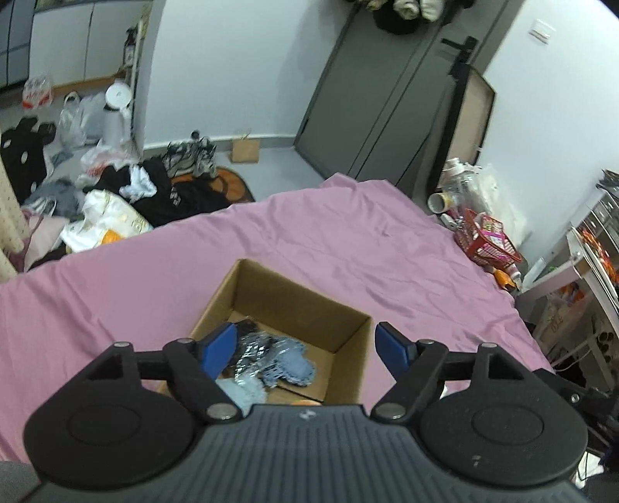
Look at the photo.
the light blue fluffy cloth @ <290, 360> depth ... 29.4 cm.
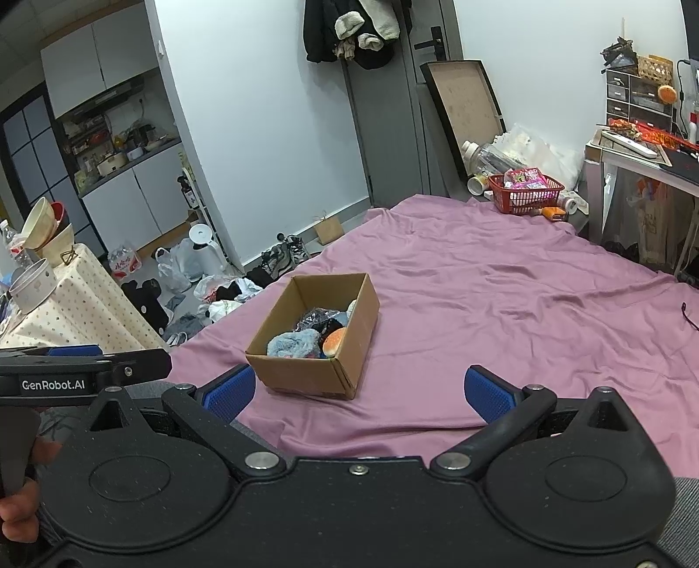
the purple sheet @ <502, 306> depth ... 52.2 cm.
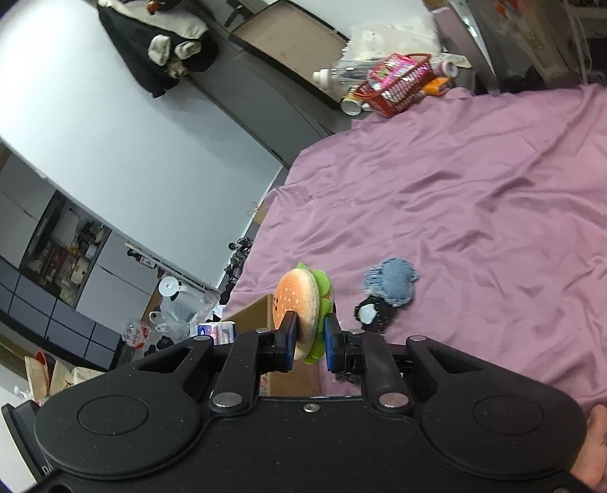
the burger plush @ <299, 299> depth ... 13.9 cm.
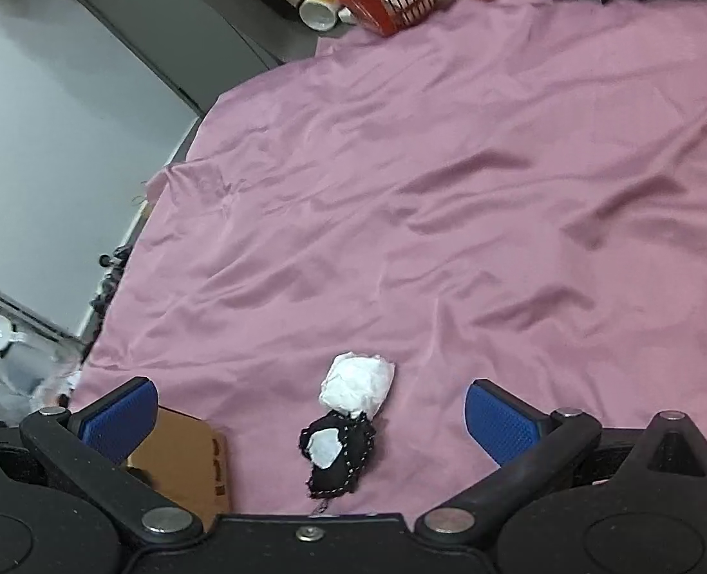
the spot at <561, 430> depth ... 8.4 cm.
